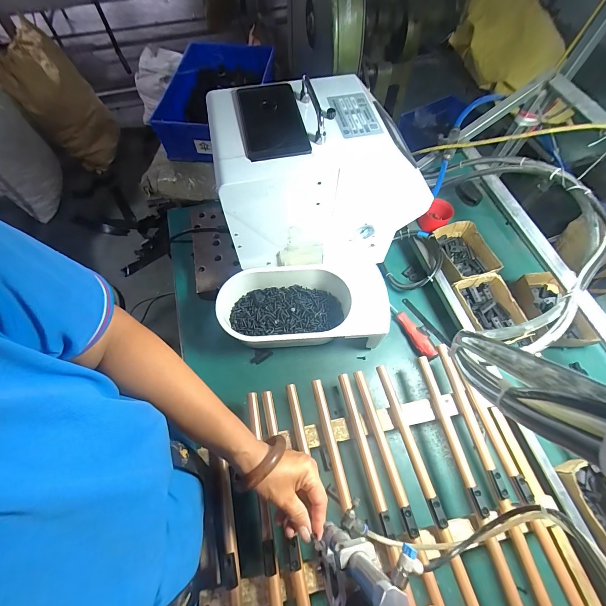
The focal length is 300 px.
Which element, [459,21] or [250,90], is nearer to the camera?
[250,90]

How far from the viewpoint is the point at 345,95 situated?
18.91 inches

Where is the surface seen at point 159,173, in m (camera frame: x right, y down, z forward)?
(-0.547, -0.497, 1.157)

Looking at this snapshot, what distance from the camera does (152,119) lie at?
1053 mm

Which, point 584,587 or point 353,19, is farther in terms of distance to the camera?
point 353,19

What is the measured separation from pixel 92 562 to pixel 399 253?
2.114 feet

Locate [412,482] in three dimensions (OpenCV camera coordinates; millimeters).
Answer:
(178, 291, 492)

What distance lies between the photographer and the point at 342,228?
54.0 centimetres

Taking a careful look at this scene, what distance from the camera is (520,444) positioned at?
1.571 feet

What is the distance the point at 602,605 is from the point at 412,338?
0.42m

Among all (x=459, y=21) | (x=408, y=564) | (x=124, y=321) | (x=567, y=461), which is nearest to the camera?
(x=408, y=564)

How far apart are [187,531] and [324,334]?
1.025 feet

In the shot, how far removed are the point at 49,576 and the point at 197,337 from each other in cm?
45.0

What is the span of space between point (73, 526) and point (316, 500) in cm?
25.1

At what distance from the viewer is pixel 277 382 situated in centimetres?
56.6

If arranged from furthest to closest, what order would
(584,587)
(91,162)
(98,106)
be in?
(91,162)
(98,106)
(584,587)

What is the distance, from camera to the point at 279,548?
43.2 cm

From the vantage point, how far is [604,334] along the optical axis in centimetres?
52.1

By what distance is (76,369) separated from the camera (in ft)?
0.78

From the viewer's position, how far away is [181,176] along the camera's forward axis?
1150 mm

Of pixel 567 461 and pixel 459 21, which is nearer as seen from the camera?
pixel 567 461

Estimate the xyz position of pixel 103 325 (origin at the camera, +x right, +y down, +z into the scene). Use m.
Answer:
(-0.202, 0.022, 0.306)

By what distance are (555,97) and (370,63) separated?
44.4 centimetres
